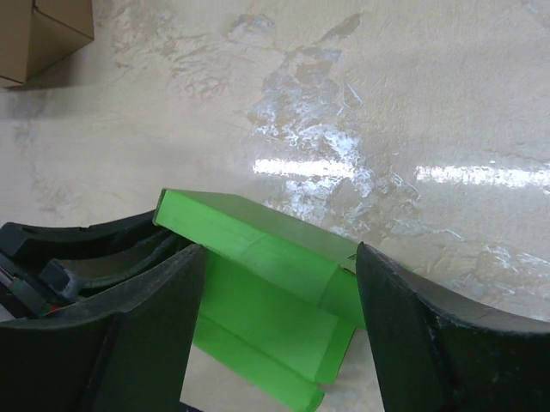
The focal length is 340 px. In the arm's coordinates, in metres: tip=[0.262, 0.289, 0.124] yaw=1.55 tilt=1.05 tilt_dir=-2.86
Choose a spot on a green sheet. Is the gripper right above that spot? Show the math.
Green sheet: at (281, 274)
Spot straight below the gripper: (305, 250)
Offset right in the image ≈ -0.013 m
Offset up in the image ≈ -0.012 m
Image right, in the arm's axes = (cos(yaw), sin(yaw)) = (cos(1.55), sin(1.55)) = (0.021, 1.000)
Image up, in the arm's axes = (-sin(yaw), cos(yaw)) = (-1.000, 0.021)
Move = offset right · image right + offset up · image up = -0.013 · (0.021, 1.000) + (-0.012) · (-1.000, 0.021) = (0.012, -0.013) m
New position = tip + move = (0.262, 0.289) + (0.012, -0.013) = (0.274, 0.276) m
Distance to move = √(0.012² + (-0.013)²) = 0.018 m
Lined up (within 0.02 m)? 0.018 < 0.02, so yes
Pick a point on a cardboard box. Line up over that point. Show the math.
Cardboard box: at (40, 30)
Spot straight below the gripper: (305, 250)
Offset right in the image ≈ -0.304 m
Offset up in the image ≈ 0.226 m
Image right, in the arm's axes = (cos(yaw), sin(yaw)) = (cos(1.55), sin(1.55)) = (0.021, 1.000)
Image up, in the arm's axes = (-sin(yaw), cos(yaw)) = (-1.000, 0.021)
Move = offset right · image right + offset up · image up = -0.304 · (0.021, 1.000) + 0.226 · (-1.000, 0.021) = (-0.232, -0.299) m
New position = tip + move = (0.262, 0.289) + (-0.232, -0.299) = (0.030, -0.010) m
Distance to move = √((-0.232)² + (-0.299)²) = 0.378 m
Lined up to begin with (within 0.02 m)? 0.378 ≥ 0.02, so no
